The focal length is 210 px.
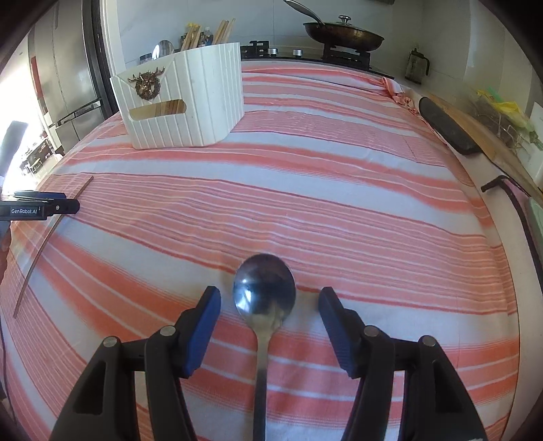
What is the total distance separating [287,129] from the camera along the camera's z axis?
9.90 inches

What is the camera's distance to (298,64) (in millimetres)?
443

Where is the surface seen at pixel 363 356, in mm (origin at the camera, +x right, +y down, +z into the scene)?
(36, 46, 62)

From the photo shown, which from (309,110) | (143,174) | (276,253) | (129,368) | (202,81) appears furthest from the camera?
(309,110)

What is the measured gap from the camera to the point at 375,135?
9.73 inches

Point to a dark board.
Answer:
(445, 125)

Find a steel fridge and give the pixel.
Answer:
(68,84)

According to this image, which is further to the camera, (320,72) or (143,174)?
(320,72)

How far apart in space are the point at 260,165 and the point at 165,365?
0.19m

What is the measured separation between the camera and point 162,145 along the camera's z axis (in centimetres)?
23.9

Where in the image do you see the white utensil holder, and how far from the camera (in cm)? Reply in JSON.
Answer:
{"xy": [183, 101], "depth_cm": 18.5}

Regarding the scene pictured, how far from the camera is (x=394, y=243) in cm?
14.4

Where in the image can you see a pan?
(343,32)

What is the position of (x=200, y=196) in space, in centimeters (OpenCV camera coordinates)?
(-6.0, -3.4, 17.7)

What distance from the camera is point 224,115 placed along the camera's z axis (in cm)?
22.7

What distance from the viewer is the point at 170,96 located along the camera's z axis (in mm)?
180

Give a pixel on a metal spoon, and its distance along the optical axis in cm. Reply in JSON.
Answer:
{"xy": [264, 299], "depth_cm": 10.5}

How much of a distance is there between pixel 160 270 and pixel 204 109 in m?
0.18

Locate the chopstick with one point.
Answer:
[37,257]

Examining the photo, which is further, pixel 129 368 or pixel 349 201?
pixel 349 201

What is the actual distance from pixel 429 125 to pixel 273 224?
1.444 ft

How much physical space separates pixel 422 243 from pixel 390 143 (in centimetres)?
17.1

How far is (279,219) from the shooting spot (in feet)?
0.53
